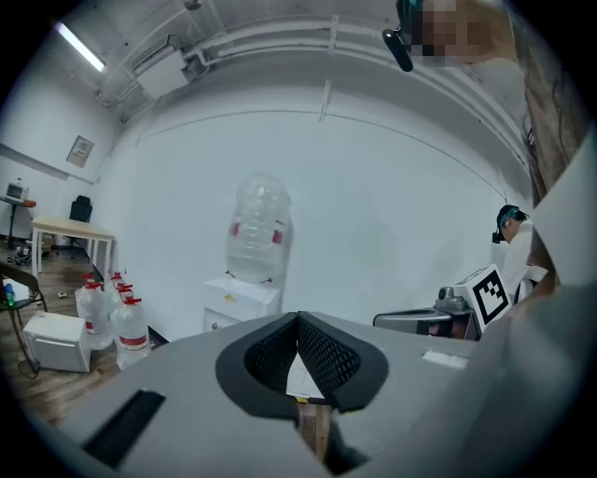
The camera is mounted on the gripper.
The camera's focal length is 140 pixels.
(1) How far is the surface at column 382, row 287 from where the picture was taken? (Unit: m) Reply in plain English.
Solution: The estimated depth of the surface at column 382, row 287 from the camera is 0.75m.
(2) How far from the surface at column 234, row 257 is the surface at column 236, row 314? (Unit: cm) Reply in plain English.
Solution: The estimated distance from the surface at column 234, row 257 to the surface at column 236, row 314 is 23cm.
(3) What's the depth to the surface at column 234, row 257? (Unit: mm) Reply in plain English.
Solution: Seen from the camera, the surface at column 234, row 257 lies at a depth of 563mm.
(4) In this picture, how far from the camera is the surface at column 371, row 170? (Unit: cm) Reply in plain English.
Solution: In this image, the depth of the surface at column 371, row 170 is roughly 84cm.
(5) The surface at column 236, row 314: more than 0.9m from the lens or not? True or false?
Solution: false
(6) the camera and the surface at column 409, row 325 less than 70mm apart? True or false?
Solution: false
